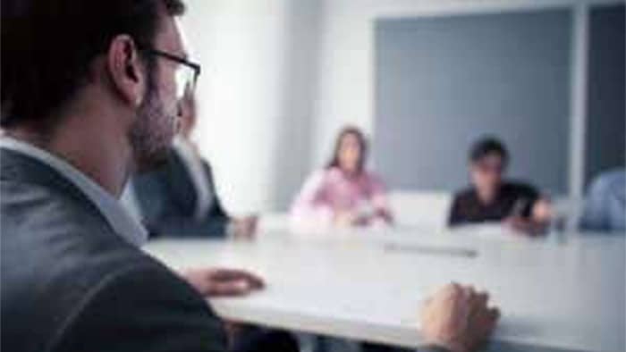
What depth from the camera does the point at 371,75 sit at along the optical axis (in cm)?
357

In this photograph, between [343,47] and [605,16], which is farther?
[605,16]

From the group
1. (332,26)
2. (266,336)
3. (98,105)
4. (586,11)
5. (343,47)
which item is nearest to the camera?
(98,105)

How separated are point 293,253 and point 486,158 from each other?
164 cm

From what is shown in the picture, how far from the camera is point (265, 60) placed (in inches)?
101

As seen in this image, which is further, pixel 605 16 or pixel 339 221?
pixel 605 16

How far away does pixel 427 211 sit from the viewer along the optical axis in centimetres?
406

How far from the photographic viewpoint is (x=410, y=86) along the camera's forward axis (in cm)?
401

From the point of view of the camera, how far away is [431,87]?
3.97 metres

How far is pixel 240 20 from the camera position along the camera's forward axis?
2090 mm

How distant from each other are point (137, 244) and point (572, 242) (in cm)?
187

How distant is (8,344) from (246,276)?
2.74ft

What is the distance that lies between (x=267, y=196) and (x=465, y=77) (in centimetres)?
152

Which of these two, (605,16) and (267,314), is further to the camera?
(605,16)

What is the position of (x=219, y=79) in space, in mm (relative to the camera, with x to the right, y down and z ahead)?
(-232, -241, 2090)

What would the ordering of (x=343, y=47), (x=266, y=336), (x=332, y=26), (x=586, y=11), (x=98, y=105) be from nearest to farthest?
(x=98, y=105), (x=266, y=336), (x=332, y=26), (x=343, y=47), (x=586, y=11)

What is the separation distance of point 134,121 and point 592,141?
337 centimetres

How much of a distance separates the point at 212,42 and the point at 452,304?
95 cm

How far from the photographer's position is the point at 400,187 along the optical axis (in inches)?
161

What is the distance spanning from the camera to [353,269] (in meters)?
1.70

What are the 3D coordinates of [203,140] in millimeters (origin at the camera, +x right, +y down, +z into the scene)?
(-290, -94, 2232)

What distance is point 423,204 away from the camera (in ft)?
13.3

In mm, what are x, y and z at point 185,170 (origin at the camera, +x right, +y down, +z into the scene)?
(-318, -15, 2104)
